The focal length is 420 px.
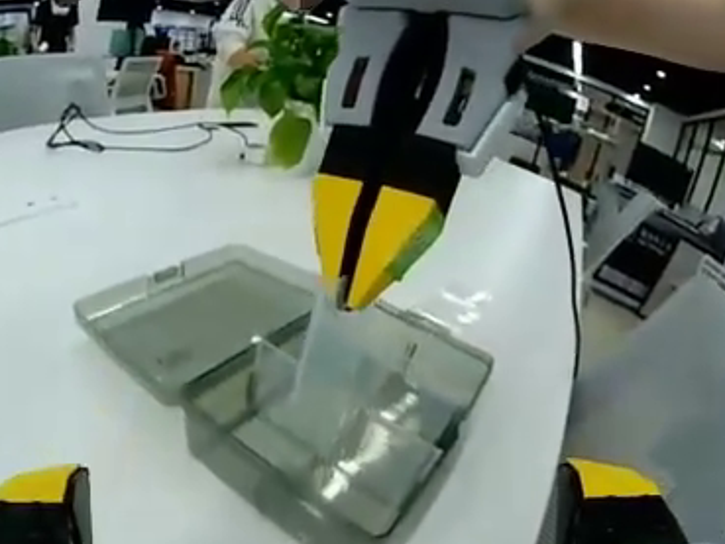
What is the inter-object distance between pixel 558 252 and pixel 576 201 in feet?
2.636

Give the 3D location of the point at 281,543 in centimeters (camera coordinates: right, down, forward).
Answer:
(-3.5, 12.7, 16.1)

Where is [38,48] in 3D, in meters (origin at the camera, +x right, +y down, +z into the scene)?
(-2.690, -1.986, 2.334)

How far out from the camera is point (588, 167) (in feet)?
14.854

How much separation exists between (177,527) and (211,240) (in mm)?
313

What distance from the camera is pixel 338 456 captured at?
0.710 feet

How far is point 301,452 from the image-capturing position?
21.2 centimetres

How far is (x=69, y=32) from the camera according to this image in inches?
98.81

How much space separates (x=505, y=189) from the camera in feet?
3.668

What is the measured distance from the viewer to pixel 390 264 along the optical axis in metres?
0.143

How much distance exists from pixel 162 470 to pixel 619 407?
0.342 metres

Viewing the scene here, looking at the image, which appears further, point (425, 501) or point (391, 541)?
point (425, 501)

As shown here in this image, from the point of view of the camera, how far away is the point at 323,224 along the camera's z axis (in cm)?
15.4

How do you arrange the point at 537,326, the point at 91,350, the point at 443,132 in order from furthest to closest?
the point at 537,326
the point at 91,350
the point at 443,132

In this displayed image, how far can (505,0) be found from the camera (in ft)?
0.397

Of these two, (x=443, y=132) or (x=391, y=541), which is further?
(x=391, y=541)

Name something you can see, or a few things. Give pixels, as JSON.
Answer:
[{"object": "box", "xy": [274, 458]}, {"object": "clear divider", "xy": [334, 364]}]

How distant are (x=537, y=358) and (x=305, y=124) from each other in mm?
494
